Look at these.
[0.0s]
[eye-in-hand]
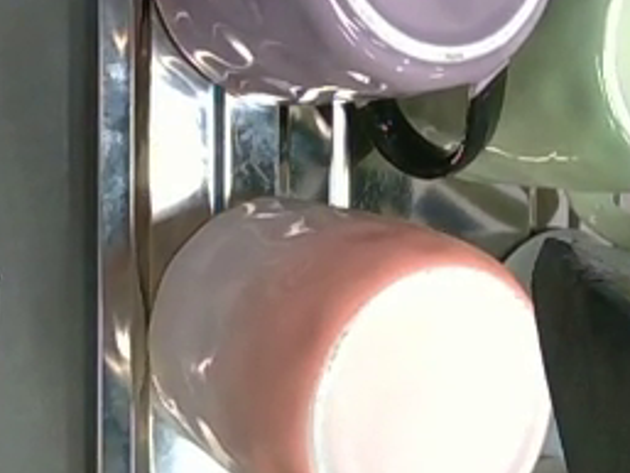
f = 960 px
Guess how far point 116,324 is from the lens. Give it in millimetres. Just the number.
284
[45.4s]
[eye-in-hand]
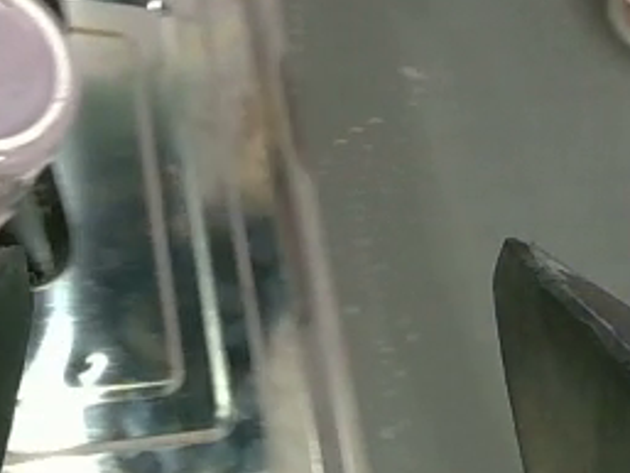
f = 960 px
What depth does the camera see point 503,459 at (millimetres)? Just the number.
530
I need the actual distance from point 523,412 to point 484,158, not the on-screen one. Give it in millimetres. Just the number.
469
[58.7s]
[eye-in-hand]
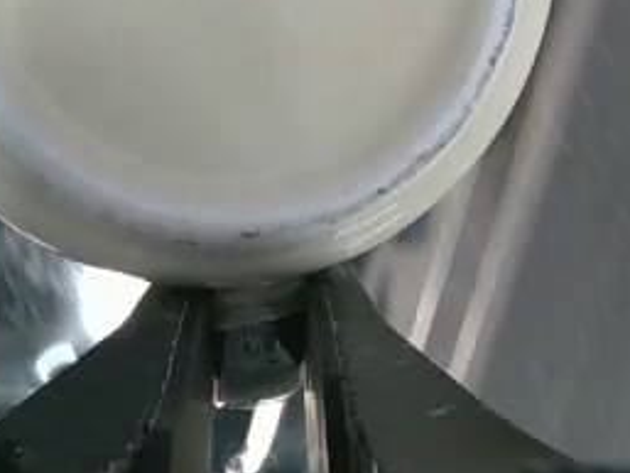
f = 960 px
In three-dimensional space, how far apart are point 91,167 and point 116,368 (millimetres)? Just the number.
25
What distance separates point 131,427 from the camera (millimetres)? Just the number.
81
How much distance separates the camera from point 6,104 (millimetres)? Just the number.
104
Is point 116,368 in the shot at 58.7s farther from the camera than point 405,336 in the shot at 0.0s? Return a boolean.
false
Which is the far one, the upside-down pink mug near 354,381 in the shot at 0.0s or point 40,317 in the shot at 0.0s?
point 40,317 in the shot at 0.0s
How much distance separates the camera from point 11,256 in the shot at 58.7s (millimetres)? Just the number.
232
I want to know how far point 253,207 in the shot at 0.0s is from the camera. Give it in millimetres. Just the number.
294
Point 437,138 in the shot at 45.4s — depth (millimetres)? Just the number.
577
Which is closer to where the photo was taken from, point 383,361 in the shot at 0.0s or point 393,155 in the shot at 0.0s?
point 383,361 in the shot at 0.0s
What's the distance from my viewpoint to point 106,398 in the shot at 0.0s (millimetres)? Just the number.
285
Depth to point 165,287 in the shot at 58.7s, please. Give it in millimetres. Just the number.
122
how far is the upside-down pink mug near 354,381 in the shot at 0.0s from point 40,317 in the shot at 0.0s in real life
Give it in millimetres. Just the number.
103
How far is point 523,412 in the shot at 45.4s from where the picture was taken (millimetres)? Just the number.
137
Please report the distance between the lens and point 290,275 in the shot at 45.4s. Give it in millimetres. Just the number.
484
